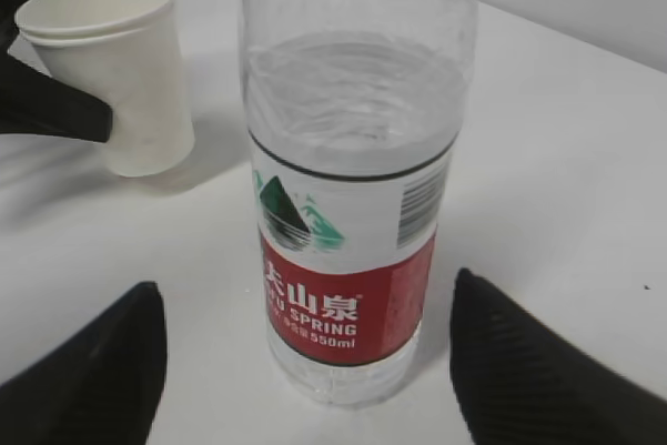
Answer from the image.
The camera sees the bottle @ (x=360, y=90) at a depth of 131 mm.
The horizontal and vertical correction to target the cup is 91 mm left and 37 mm up.
The horizontal offset in the image from the tool tip to the bottle is 13 mm right.
